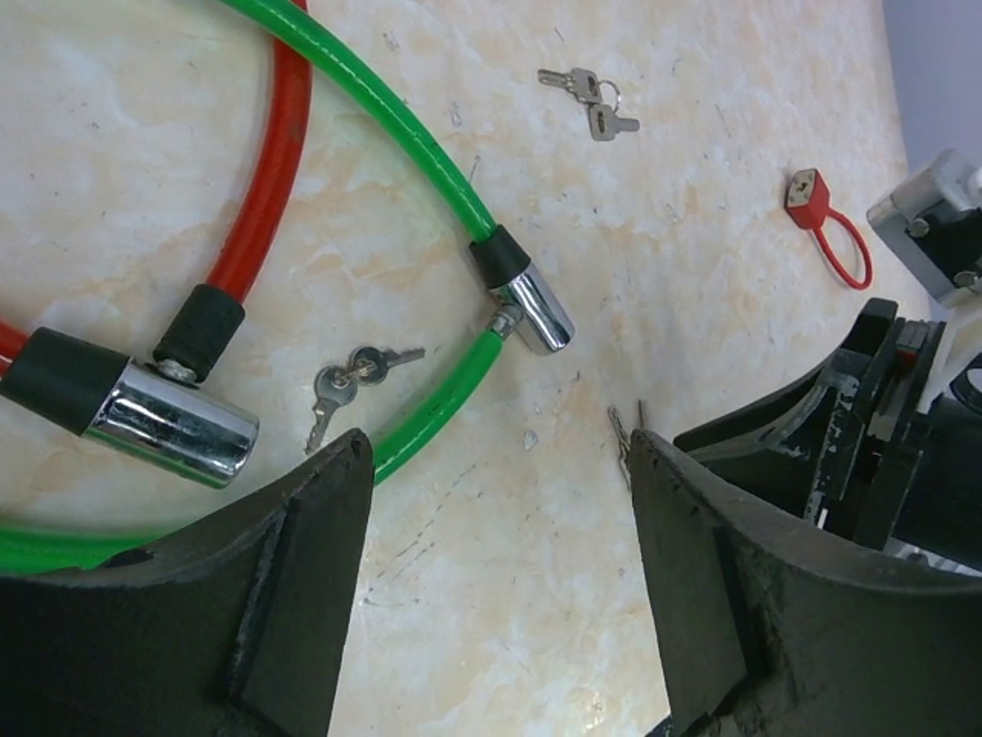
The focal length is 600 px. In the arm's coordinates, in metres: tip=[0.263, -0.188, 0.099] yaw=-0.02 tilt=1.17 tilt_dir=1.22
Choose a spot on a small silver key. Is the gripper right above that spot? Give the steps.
Small silver key: pixel (335, 390)
Where the gripper would land: (358, 457)
Gap right in the image ≈ -0.011 m
Gap up in the image ≈ 0.023 m
Image right, in the arm's axes = (cos(yaw), sin(yaw)) = (cos(-0.02), sin(-0.02)) = (1.000, -0.020)
Image up, in the arm's axes = (-sin(yaw), cos(yaw)) = (0.020, 1.000)
Move = gap right * image right + gap up * image up = -0.011 * (1.000, -0.020) + 0.023 * (0.020, 1.000) = (-0.011, 0.023) m
New position = tip + move = (0.263, -0.188) + (-0.011, 0.023) = (0.252, -0.165) m
Length of the move = sqrt((-0.011)^2 + 0.023^2) = 0.025 m
Lined up (within 0.02 m)? 0.025 >= 0.02, so no
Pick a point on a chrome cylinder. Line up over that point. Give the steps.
Chrome cylinder: pixel (151, 418)
Where the gripper would land: (358, 457)
Gap right in the image ≈ -0.070 m
Gap up in the image ≈ 0.008 m
Image right, in the arm's axes = (cos(yaw), sin(yaw)) = (cos(-0.02), sin(-0.02)) = (1.000, -0.020)
Image up, in the arm's axes = (-sin(yaw), cos(yaw)) = (0.020, 1.000)
Move = gap right * image right + gap up * image up = -0.070 * (1.000, -0.020) + 0.008 * (0.020, 1.000) = (-0.070, 0.009) m
New position = tip + move = (0.263, -0.188) + (-0.070, 0.009) = (0.193, -0.179) m
Length of the move = sqrt((-0.070)^2 + 0.009^2) = 0.071 m
Lined up before the move (within 0.02 m)? 0.071 >= 0.02, so no
